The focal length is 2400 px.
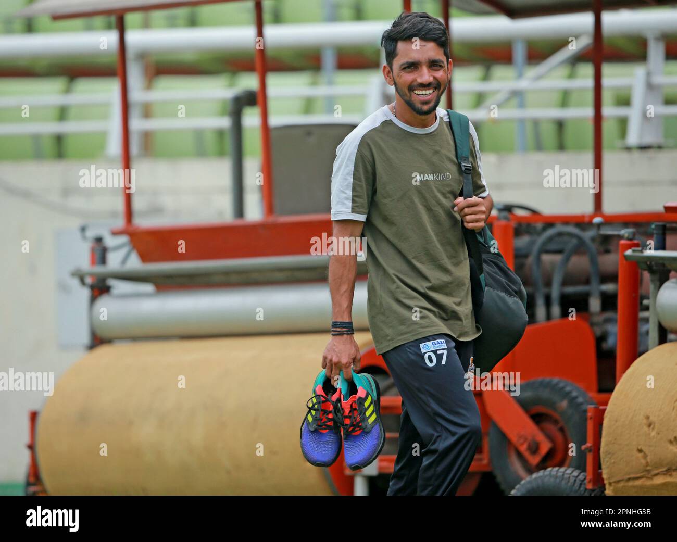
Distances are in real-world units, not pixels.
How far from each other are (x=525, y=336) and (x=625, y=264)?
210cm

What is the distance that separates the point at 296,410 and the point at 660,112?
291 inches

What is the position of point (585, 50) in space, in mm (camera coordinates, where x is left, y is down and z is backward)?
(-2262, -2021, -22000)

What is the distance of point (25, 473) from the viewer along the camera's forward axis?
2011 centimetres

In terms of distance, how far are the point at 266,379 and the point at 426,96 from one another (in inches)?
181

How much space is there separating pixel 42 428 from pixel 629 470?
5.64 metres

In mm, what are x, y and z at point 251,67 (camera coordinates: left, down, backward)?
(939, -2205, -25969)

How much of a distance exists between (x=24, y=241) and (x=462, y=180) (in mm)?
12351

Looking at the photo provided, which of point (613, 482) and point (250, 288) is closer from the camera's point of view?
point (613, 482)

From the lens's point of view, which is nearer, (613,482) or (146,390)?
(613,482)

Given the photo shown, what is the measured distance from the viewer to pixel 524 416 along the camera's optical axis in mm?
11625

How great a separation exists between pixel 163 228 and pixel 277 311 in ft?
4.05

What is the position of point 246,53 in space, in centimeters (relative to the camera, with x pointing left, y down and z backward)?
(97, -229, -2525)

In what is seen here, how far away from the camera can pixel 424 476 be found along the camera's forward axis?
26.7ft

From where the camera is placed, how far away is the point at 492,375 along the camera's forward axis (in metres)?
11.8

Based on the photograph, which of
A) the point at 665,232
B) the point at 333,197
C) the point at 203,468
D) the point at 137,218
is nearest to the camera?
the point at 333,197

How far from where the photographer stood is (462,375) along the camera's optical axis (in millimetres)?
8180

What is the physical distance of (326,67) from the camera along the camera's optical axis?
22266 millimetres

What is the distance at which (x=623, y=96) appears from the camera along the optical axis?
74.7 feet

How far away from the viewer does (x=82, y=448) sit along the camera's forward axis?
44.8 ft

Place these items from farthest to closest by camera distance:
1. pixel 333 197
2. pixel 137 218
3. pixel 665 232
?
1. pixel 137 218
2. pixel 665 232
3. pixel 333 197

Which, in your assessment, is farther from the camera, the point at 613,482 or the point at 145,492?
the point at 145,492

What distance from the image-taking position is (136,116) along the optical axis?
2183 cm
